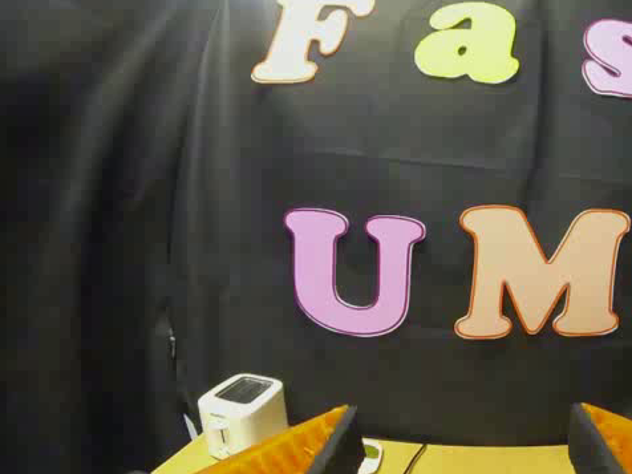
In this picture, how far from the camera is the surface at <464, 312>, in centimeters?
roughly 79 cm
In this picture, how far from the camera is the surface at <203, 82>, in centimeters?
roughly 98 cm
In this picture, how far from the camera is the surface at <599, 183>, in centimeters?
roughly 68 cm
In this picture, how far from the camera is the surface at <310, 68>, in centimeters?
roughly 89 cm
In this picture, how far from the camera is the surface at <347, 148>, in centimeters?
roughly 86 cm
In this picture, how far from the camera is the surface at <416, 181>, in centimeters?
roughly 81 cm
